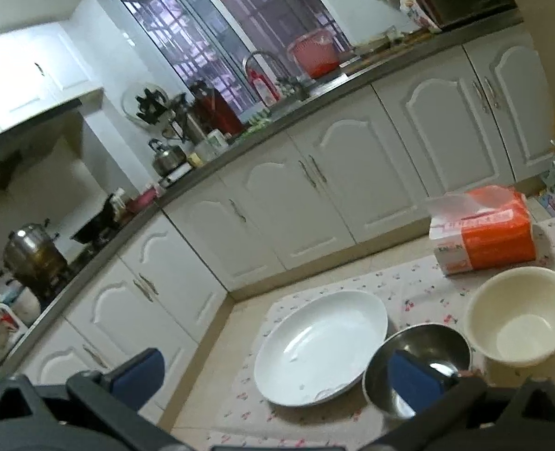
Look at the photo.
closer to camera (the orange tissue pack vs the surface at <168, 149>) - the orange tissue pack
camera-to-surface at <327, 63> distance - 1.5 m
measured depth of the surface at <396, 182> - 1.3 m
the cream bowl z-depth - 0.3 m
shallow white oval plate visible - yes
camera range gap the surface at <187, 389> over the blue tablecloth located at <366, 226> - blue tablecloth not visible
